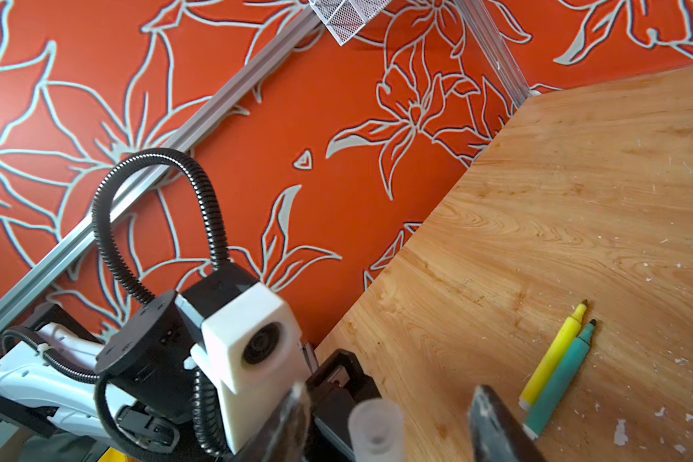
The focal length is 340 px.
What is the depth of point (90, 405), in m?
0.300
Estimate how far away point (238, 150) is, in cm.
61.4
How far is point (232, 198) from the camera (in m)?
0.621
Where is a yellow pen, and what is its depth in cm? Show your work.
Pixel: (552, 359)
Edge pixels: (522, 408), (586, 304)
Span in pixels = √((586 - 522)² + (408 - 304)²) = 122 px
Real span ≈ 11.9 cm
Distance from the camera = focal length · real span / span in pixels = 340 · 11.9 / 122 = 33.2 cm
